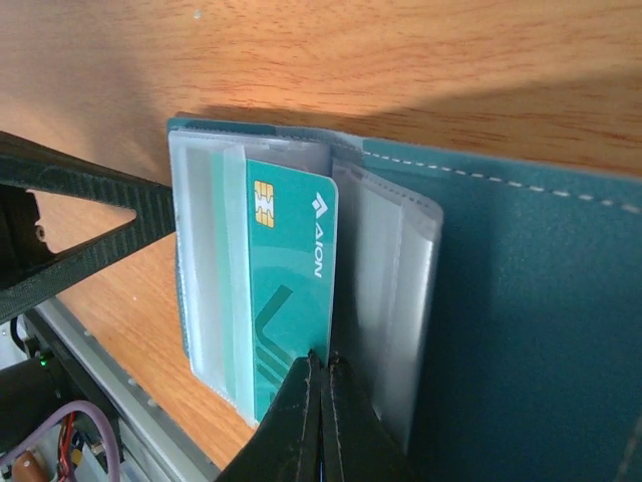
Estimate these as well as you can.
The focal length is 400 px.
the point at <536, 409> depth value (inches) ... 3.0
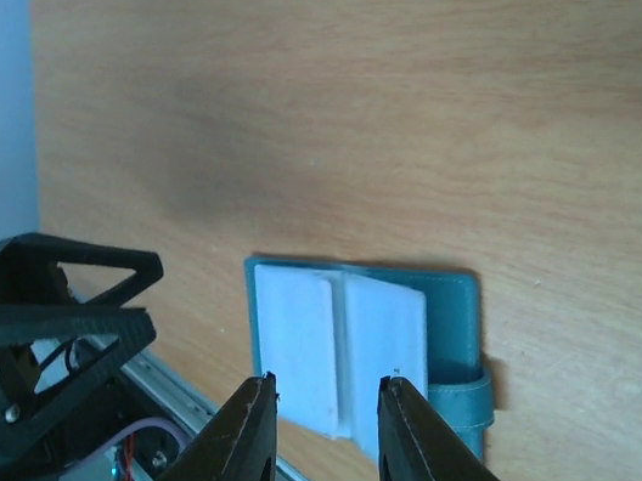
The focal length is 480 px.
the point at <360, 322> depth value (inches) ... 9.6
